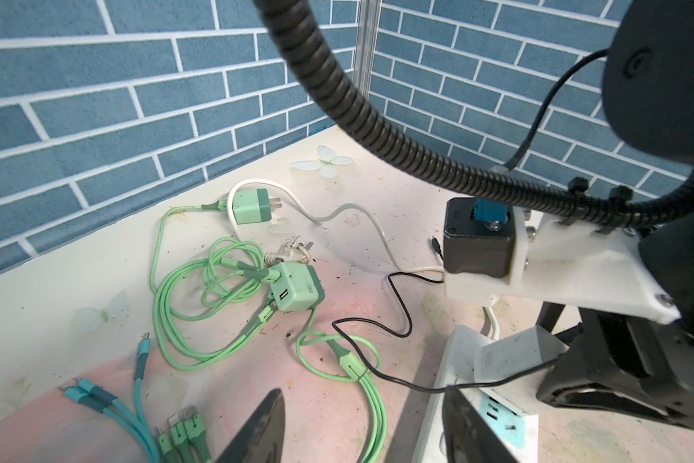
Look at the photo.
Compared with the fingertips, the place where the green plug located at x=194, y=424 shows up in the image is lower.
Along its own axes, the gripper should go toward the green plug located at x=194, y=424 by 124 mm left and 123 mm down.
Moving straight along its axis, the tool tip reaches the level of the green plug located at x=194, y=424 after 69 mm.
